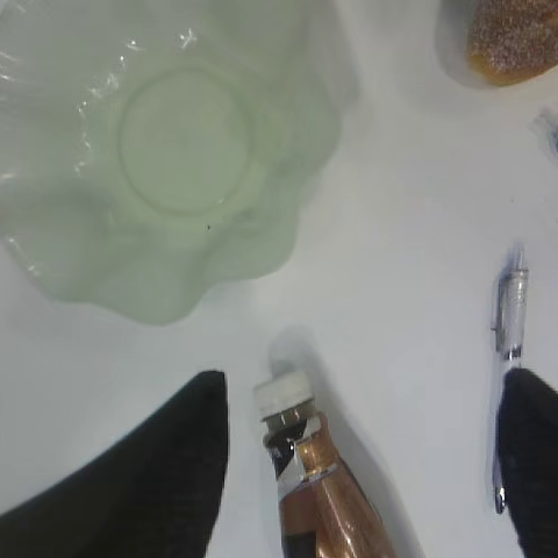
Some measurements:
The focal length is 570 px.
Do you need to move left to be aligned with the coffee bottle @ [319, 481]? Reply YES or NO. YES
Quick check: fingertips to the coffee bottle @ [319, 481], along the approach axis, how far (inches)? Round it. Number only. 6
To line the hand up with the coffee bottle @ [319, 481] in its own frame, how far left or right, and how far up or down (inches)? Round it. left by 1 and down by 6
